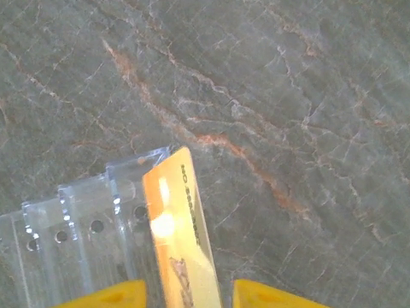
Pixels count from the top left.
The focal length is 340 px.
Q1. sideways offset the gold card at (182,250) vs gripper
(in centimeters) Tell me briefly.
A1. That's 0.3 cm left.

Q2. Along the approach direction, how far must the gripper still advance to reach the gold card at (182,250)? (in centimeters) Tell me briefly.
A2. 2.3 cm along the approach axis.

